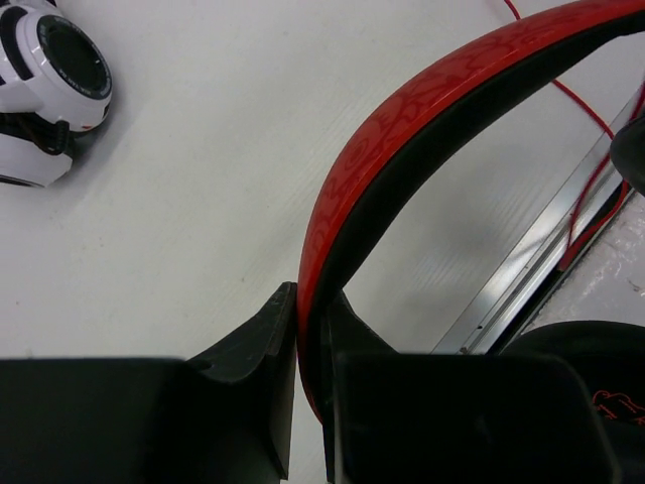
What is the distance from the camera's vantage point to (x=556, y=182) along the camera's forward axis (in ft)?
1.034

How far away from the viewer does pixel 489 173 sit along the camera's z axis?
0.321m

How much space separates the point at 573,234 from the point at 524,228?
0.039 m

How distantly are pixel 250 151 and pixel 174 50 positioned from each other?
12.1 centimetres

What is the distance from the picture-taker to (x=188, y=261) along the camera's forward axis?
349 mm

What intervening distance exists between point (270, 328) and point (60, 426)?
6.8cm

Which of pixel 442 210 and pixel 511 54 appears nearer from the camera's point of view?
pixel 511 54

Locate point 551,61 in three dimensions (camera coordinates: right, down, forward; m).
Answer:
(0.052, -0.043, 0.090)

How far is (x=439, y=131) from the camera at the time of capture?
0.311 ft

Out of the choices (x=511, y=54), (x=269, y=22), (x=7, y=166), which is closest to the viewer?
(x=511, y=54)

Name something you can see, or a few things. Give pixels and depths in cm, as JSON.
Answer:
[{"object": "black-lined red headband", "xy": [403, 121], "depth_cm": 9.8}]

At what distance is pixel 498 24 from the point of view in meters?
0.324

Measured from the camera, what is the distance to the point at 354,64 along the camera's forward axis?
1.107 ft

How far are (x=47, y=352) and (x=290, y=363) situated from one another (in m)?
0.358

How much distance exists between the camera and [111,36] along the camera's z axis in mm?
366

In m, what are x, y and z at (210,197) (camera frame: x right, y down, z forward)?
(-0.102, -0.044, 0.349)

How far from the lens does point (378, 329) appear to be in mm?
328
